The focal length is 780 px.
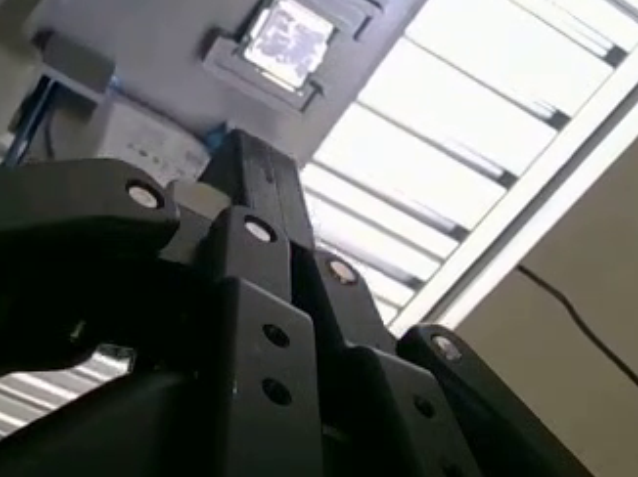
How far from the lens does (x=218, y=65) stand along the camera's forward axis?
1.142 ft

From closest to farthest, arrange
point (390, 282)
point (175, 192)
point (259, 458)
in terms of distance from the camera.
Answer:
point (259, 458)
point (175, 192)
point (390, 282)

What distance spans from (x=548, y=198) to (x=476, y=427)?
1.097 feet

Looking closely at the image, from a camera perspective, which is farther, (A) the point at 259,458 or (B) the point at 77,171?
(B) the point at 77,171

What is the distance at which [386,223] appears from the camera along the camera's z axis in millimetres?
428

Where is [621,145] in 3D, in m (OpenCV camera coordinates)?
(0.153, -0.048, 0.411)

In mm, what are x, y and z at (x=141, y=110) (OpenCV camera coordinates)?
(-83, -60, 355)

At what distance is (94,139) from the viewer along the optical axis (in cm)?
31.5

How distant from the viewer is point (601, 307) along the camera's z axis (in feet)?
5.164

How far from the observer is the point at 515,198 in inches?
16.73

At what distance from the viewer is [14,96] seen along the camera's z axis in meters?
0.216

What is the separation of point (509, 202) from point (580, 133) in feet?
0.162

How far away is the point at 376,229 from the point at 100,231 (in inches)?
13.26

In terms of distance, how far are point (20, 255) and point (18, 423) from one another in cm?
44.4

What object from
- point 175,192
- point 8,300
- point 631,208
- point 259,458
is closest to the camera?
point 259,458

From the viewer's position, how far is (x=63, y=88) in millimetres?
330

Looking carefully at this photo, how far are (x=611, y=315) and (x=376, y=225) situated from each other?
50.72 inches

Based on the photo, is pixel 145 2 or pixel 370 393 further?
pixel 145 2

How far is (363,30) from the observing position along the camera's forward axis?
345 millimetres

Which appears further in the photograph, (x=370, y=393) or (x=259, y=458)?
(x=370, y=393)

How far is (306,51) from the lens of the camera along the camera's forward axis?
13.83 inches

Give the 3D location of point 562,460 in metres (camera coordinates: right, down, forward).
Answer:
(0.031, 0.029, 0.106)

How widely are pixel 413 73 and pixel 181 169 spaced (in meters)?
0.124
